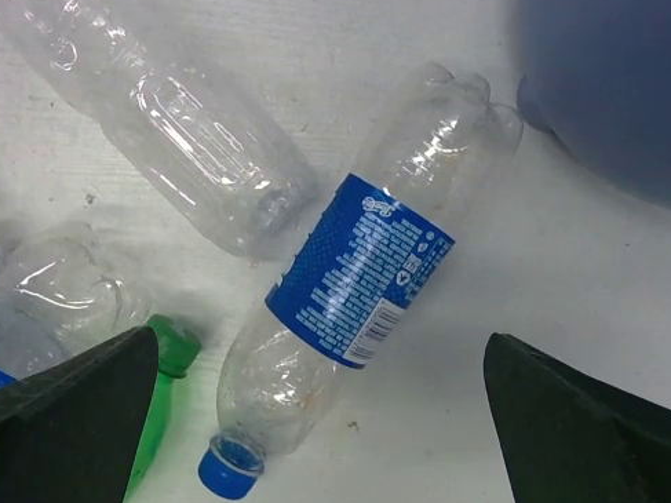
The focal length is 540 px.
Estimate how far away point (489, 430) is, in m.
0.309
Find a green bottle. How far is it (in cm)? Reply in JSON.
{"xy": [170, 345], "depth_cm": 25.8}
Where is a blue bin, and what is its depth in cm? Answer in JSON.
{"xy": [666, 57], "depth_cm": 16.2}
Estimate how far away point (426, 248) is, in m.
0.242
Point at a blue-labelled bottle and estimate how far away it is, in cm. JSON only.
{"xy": [354, 277], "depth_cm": 24.0}
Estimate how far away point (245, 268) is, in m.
0.295
